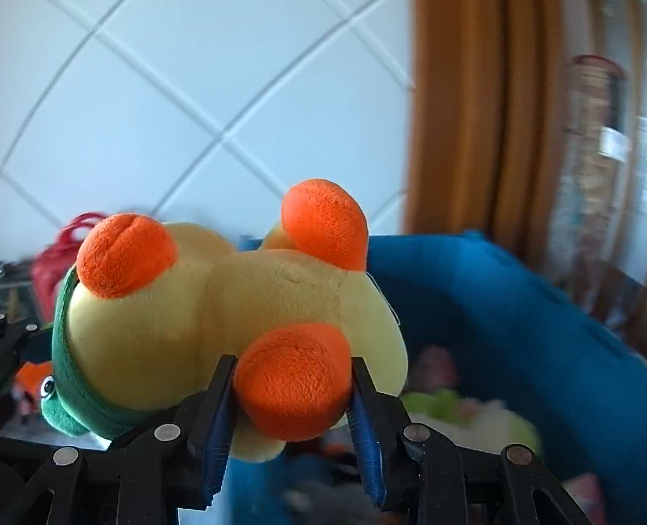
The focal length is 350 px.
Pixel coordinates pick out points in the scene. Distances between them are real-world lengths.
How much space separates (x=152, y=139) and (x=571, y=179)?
1144 millimetres

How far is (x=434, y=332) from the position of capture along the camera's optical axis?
622mm

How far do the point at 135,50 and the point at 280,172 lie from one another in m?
0.449

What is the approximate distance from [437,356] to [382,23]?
0.743 m

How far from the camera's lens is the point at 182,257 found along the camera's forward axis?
12.4cm

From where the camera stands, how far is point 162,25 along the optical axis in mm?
571

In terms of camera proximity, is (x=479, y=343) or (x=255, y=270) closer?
(x=255, y=270)

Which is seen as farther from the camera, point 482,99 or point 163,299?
point 482,99

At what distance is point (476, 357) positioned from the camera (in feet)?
1.722

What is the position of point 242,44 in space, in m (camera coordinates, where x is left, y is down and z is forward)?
(0.164, -0.478, 0.640)

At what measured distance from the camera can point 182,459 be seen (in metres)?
0.064

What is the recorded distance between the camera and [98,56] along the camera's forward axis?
1.816 ft

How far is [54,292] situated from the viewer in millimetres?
575

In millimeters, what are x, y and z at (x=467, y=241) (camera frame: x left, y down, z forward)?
(-248, -37, 564)

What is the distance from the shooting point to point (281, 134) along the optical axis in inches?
29.38

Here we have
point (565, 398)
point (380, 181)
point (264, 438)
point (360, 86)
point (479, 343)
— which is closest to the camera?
point (264, 438)

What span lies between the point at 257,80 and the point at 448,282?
22.50 inches

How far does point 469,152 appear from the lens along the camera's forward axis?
2.383 feet

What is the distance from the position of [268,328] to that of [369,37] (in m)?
0.816

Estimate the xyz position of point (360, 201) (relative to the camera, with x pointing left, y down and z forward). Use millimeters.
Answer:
(-92, -151, 860)

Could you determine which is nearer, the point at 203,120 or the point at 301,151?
the point at 203,120

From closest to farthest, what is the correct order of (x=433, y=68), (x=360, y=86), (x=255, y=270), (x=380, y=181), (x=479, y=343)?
(x=255, y=270)
(x=479, y=343)
(x=433, y=68)
(x=360, y=86)
(x=380, y=181)

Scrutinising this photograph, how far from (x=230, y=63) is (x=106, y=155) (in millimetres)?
346
